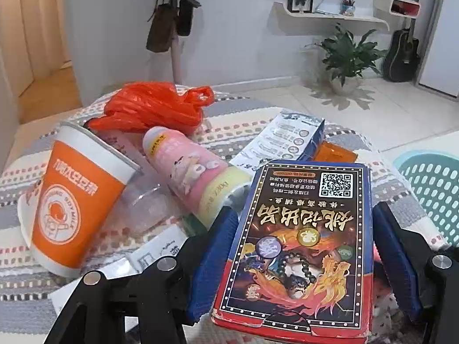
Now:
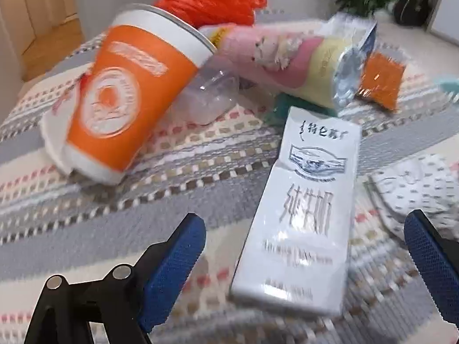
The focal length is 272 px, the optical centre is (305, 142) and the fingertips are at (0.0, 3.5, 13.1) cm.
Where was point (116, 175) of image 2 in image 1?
[72, 271]
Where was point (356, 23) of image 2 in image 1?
[300, 120]
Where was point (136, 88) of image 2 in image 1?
[76, 205]
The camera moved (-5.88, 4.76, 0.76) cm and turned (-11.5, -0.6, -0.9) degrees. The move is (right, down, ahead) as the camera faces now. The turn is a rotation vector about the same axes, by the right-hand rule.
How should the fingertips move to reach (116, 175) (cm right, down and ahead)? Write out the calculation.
In image 1: (72, 271)
Lens distortion: too large to triangulate
Depth by eye: about 14.5 cm
Right of the camera: about -12.4 cm
Down from the camera: about 2.2 cm
From the fingertips = (right, down, depth) - fingertips = (-12.4, 2.2, 14.5) - (0.0, 3.5, 13.1) = (-12.4, -1.3, 1.4) cm
Between the fingers? no
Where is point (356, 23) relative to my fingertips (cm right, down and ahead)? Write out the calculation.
In image 1: (300, 120)
Lens distortion: too large to triangulate
Depth by eye: about 29.5 cm
Right of the camera: about 6.0 cm
Down from the camera: about -14.1 cm
From the fingertips = (right, down, depth) - fingertips = (6.0, -14.1, 29.5) - (0.0, 3.5, 13.1) = (6.0, -17.6, 16.4) cm
Between the fingers? no
